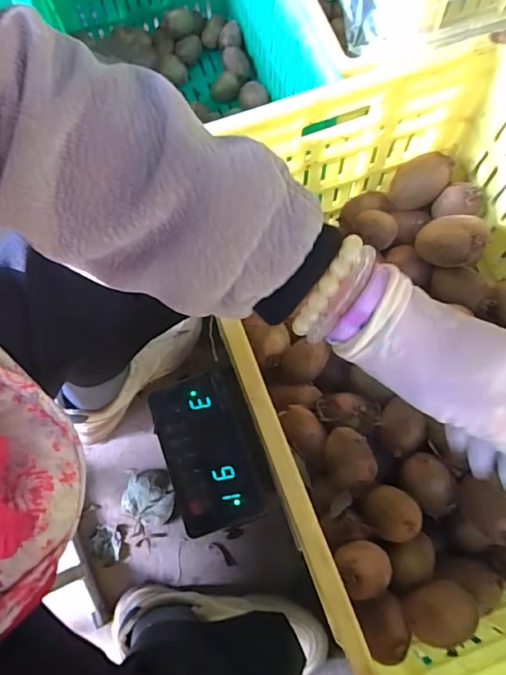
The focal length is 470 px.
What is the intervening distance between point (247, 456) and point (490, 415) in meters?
0.404

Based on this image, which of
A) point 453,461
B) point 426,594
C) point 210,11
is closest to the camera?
point 426,594

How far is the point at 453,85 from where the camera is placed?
45.5 cm

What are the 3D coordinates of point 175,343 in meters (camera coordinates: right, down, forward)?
(-0.115, 0.009, 0.703)

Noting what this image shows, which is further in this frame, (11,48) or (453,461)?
(453,461)

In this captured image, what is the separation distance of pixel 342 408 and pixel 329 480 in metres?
0.076

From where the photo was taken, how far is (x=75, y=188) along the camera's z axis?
0.215 metres

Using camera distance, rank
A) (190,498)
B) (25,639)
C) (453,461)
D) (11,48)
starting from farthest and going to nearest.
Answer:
1. (190,498)
2. (453,461)
3. (25,639)
4. (11,48)

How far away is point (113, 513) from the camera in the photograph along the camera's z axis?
67.3 centimetres

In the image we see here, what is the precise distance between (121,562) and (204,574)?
11.5 centimetres

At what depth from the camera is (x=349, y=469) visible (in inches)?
17.39

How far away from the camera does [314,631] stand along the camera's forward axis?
23.18 inches

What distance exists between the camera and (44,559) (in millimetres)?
322

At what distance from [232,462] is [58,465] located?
295 millimetres

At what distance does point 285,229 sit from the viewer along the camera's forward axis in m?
0.216

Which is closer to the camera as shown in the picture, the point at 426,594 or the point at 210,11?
the point at 426,594

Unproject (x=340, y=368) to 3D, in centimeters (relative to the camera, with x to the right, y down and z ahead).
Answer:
(9.9, 3.5, 53.7)

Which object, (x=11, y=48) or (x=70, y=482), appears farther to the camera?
(x=70, y=482)

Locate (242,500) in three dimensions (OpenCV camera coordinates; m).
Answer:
(-0.013, 0.201, 0.586)

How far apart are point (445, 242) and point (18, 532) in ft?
1.540

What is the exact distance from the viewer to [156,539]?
0.663m

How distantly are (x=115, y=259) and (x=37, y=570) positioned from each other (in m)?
0.220

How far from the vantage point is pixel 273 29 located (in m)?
0.711
